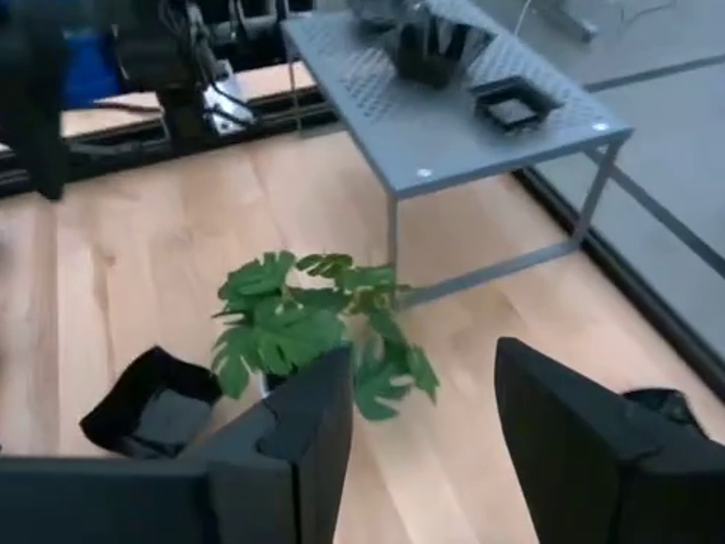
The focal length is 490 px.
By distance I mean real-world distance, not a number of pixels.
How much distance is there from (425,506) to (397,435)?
2.31 inches

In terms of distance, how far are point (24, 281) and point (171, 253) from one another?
5.88 inches

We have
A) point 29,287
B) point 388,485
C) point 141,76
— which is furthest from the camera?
point 141,76

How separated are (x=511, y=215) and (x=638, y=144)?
1.889 meters

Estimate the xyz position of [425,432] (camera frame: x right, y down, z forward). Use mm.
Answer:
(53, 134, 406)

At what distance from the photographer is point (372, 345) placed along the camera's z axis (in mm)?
348

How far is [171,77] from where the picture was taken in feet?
1.831

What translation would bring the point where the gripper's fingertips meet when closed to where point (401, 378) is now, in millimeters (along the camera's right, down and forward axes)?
(14, 56, 236)

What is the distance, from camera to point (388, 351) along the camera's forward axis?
35.0cm

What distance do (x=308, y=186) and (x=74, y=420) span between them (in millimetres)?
352

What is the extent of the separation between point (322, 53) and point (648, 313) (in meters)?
0.423

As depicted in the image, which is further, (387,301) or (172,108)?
(172,108)

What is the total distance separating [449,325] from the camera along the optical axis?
0.475 m

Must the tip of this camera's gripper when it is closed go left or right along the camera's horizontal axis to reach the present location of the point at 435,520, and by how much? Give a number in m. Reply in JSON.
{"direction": "right", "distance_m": 0.042}

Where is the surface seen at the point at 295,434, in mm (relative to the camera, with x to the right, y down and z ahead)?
(-9, 21, 64)

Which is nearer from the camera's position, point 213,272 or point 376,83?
point 376,83

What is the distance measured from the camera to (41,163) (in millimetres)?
253

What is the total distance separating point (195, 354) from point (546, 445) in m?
0.423

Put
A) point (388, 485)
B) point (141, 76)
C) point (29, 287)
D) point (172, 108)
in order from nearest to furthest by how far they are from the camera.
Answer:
point (388, 485)
point (29, 287)
point (141, 76)
point (172, 108)

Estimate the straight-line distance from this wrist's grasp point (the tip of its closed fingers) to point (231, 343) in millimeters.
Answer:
252

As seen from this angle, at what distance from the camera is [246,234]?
557mm

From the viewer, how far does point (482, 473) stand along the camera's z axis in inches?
15.08

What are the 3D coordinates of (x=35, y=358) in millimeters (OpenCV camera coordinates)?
(-303, 80, 454)

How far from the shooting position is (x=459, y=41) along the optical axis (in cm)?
45.8

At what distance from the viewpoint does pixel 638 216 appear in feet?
5.859

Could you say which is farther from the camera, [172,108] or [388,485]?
[172,108]

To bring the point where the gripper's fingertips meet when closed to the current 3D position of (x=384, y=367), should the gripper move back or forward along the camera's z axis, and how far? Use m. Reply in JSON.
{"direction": "forward", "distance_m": 0.235}
